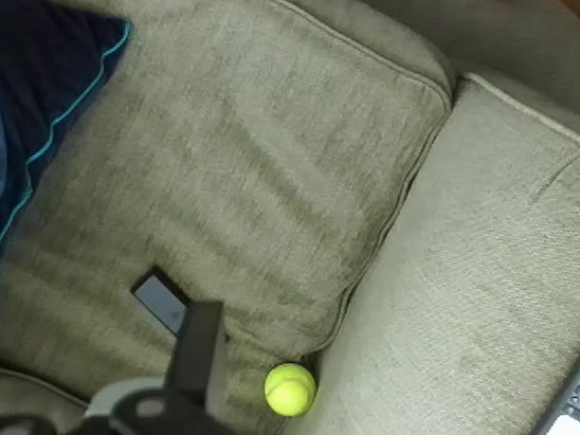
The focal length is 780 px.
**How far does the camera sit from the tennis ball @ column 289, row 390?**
around 61.9 centimetres

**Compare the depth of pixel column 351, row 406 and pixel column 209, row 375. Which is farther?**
pixel column 351, row 406

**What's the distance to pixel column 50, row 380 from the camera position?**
around 66.4 centimetres

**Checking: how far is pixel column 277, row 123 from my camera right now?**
around 60.2 centimetres

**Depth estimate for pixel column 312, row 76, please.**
around 59.5 centimetres

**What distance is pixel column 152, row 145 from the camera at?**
around 61.5 centimetres

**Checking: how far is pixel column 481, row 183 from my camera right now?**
around 54.1 centimetres

